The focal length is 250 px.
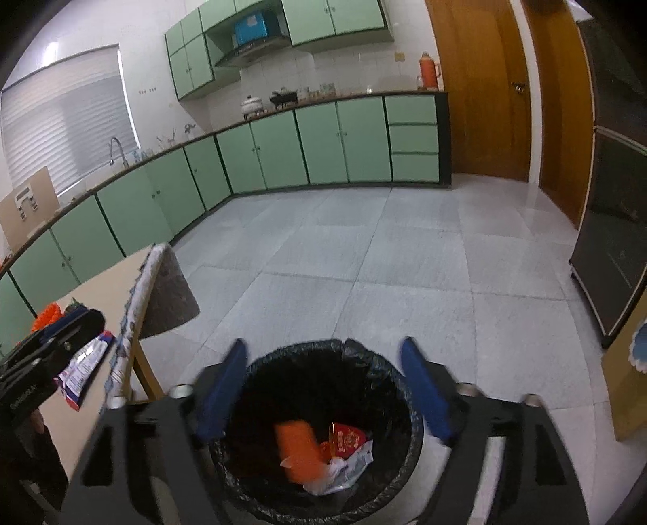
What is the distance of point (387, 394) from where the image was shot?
0.36 meters

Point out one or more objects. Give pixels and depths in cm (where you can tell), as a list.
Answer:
- orange wrapper (299,452)
- black liner (380,364): 38.6 cm
- red packet (346,438)

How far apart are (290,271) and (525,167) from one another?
93.93 inches

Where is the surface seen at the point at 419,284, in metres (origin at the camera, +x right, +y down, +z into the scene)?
(0.386, 0.036, 0.954)

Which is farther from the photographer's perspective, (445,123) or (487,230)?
(445,123)

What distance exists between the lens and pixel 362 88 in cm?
181.0

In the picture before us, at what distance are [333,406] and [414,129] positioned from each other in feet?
5.86

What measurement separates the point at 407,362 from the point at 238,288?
114.3cm

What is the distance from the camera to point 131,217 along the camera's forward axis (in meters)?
1.43

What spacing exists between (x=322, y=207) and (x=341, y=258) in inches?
27.19

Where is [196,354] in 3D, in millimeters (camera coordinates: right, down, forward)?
(-504, 313, 856)

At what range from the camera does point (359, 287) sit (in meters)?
1.01

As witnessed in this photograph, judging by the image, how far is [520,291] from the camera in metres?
0.79

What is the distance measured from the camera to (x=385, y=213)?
58.74 inches

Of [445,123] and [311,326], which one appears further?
[445,123]

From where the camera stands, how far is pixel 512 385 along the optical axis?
524 mm

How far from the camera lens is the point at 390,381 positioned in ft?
1.19

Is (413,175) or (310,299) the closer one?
(310,299)
